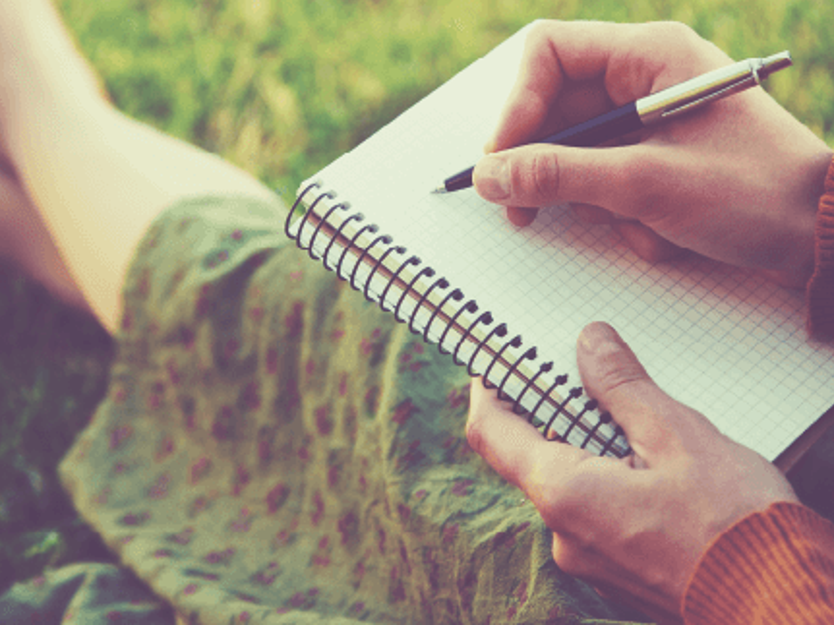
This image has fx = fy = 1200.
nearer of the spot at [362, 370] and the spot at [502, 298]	spot at [502, 298]
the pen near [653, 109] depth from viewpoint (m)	0.43
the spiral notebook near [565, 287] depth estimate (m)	0.43
